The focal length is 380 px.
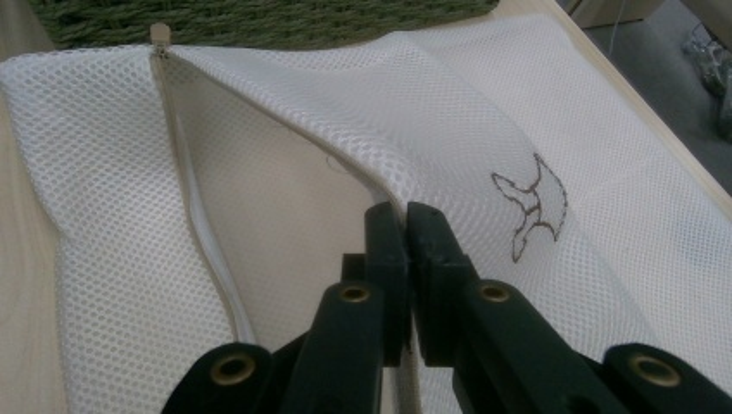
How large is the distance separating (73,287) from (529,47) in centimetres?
40.2

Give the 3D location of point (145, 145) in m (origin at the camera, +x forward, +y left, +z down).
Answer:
(0.202, 0.119, -0.033)

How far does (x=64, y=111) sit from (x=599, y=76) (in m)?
0.42

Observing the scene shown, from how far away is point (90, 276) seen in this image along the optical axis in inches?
7.49

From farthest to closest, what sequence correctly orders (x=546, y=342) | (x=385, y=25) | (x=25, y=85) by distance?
(x=385, y=25) → (x=25, y=85) → (x=546, y=342)

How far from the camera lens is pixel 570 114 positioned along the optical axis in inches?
13.12

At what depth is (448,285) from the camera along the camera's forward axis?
76 mm

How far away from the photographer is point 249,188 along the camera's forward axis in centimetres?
23.7

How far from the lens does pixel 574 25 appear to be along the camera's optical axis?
393 mm

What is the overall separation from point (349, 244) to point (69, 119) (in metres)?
0.16

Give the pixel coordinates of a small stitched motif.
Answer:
(534,207)

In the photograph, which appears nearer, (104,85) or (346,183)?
(104,85)

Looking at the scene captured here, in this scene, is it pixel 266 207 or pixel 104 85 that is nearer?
pixel 104 85

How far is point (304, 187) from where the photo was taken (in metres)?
0.25

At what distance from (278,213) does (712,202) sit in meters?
0.37

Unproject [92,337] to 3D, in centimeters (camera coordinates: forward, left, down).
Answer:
(18.2, 13.3, 6.4)

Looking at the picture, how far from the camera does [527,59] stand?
0.35m

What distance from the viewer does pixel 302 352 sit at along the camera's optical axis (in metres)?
0.06
